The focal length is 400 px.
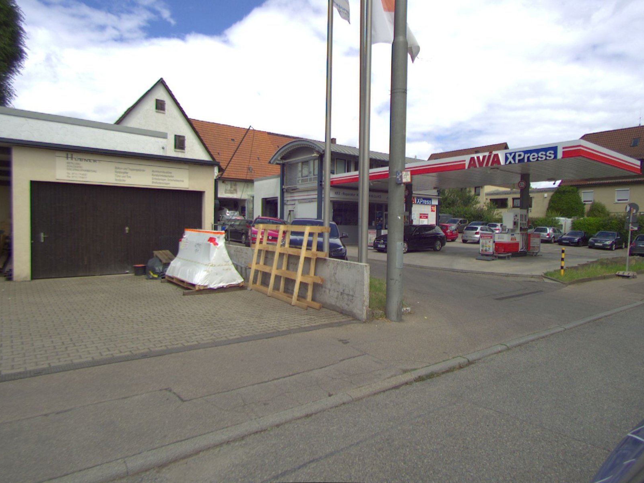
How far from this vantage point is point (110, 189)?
11.3 metres

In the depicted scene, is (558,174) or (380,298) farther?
(558,174)

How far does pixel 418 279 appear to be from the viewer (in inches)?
454

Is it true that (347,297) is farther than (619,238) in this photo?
No

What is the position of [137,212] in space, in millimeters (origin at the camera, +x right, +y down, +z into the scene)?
(-5480, -833, 11801)

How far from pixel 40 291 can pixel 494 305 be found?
31.9ft

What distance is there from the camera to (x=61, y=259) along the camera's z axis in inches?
420

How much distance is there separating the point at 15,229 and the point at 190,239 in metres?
4.34

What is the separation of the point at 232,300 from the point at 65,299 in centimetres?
324

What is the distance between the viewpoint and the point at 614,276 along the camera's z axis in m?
14.1

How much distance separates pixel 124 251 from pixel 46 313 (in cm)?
531

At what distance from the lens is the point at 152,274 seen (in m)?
10.8

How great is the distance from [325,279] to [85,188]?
7690 millimetres

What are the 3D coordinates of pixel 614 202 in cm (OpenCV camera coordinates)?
(3229, -412, 4425)

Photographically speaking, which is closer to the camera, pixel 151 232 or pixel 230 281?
pixel 230 281

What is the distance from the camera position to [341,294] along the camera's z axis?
727 cm

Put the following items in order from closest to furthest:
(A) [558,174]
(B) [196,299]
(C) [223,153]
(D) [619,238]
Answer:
(B) [196,299] → (A) [558,174] → (D) [619,238] → (C) [223,153]

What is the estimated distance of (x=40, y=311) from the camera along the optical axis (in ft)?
21.8

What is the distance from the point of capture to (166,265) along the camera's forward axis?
1086cm

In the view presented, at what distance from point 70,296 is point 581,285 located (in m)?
13.0

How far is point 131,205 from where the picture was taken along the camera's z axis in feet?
38.4

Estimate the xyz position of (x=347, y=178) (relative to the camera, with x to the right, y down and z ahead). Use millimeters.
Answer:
(1548, -3745, 24498)

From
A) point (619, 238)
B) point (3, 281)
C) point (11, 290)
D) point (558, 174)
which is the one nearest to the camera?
point (11, 290)
